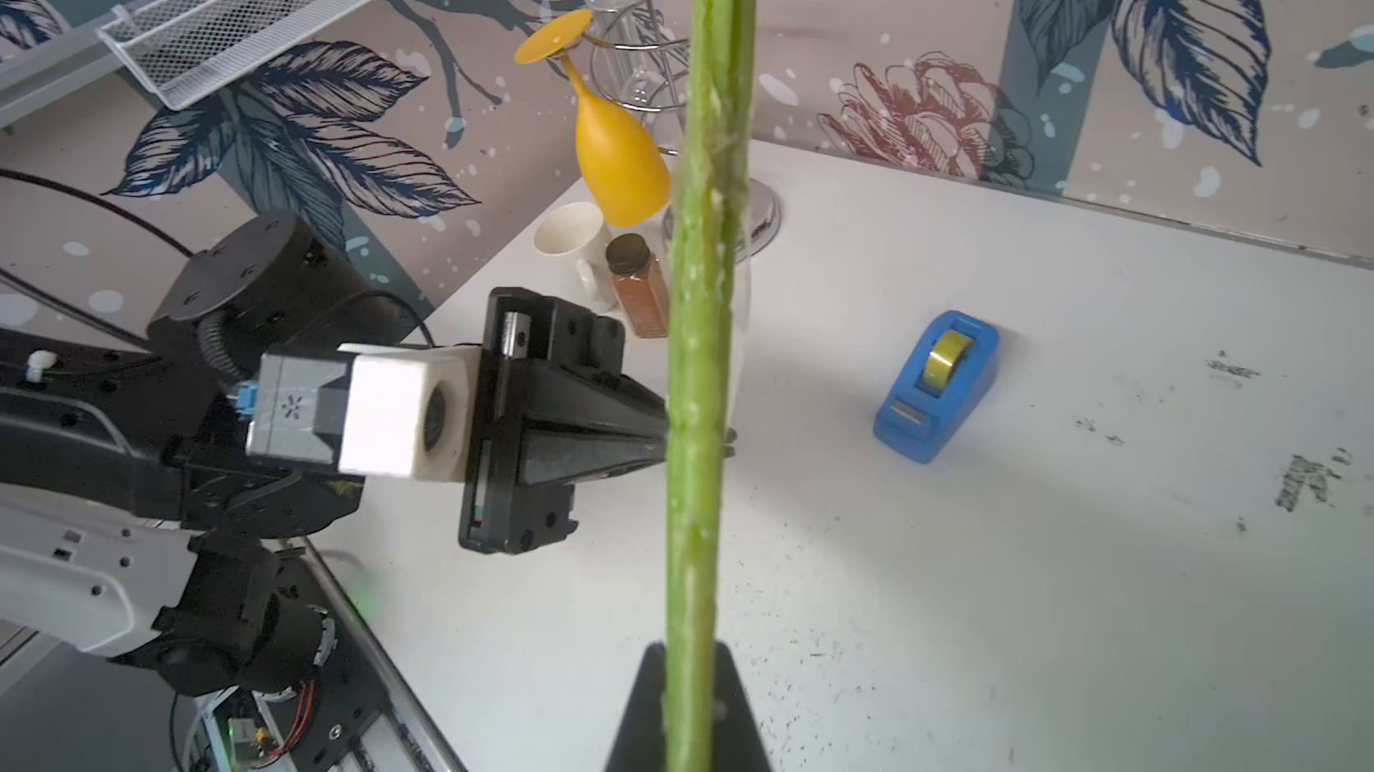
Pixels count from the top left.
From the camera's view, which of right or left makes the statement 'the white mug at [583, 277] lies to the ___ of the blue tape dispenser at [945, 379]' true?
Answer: left
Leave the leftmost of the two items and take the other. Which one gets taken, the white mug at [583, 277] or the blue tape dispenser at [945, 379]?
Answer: the blue tape dispenser
